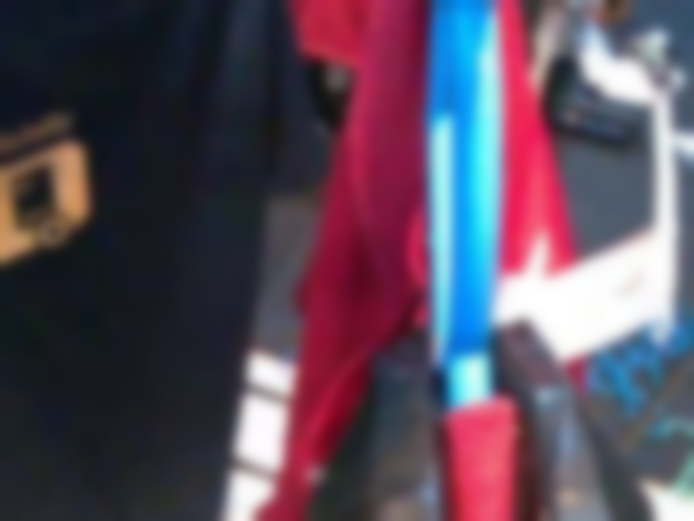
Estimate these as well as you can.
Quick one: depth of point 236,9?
Around 394 mm.
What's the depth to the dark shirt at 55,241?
Around 404 mm.
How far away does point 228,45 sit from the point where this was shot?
Around 404 mm.
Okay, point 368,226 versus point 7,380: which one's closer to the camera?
Point 368,226.
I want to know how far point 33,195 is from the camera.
Around 381 mm.
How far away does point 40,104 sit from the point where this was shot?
Around 355 mm.
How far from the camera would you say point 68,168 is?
Around 385 mm.
